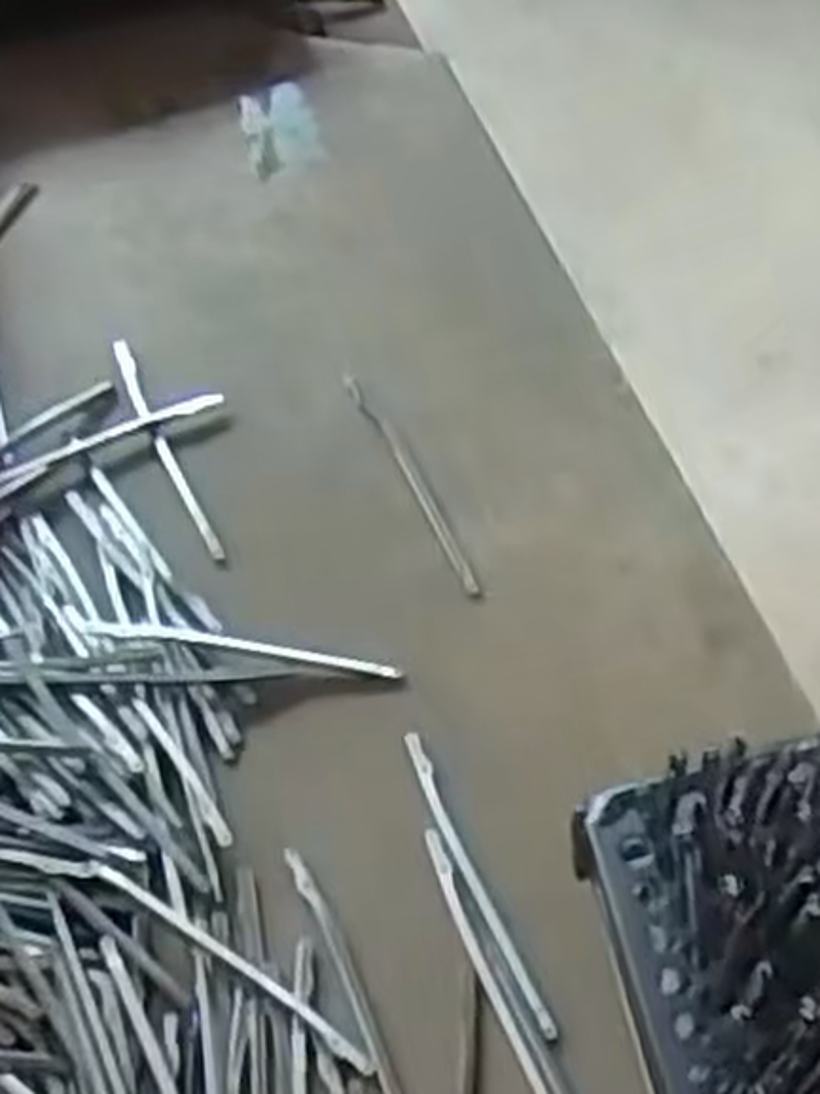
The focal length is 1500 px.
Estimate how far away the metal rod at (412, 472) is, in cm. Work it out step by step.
Edges: (350, 374), (481, 596)
Real span ≈ 9.3 cm
Span in the image = √((481 - 350)² + (596 - 374)²) = 258 px
Distance from the camera = focal length · real span / span in the image = 1500 · 9.3 / 258 = 54.1 cm
